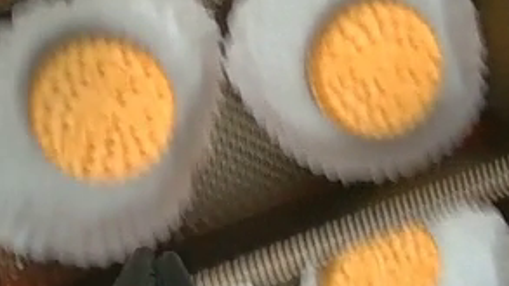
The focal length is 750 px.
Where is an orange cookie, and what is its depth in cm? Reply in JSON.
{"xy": [100, 110], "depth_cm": 24.0}
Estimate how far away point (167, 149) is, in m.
0.25
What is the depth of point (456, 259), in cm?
29.0
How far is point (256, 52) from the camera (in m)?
0.25
